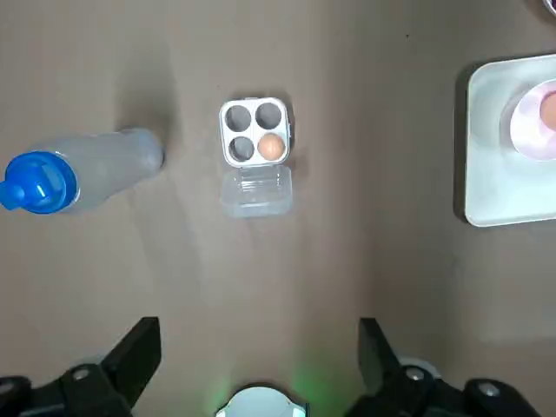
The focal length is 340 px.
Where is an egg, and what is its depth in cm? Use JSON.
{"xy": [271, 147], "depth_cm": 51.3}
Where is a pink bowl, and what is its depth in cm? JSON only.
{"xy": [533, 139], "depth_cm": 53.9}
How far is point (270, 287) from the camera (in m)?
0.63
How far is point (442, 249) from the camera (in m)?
0.61
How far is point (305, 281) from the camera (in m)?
0.63
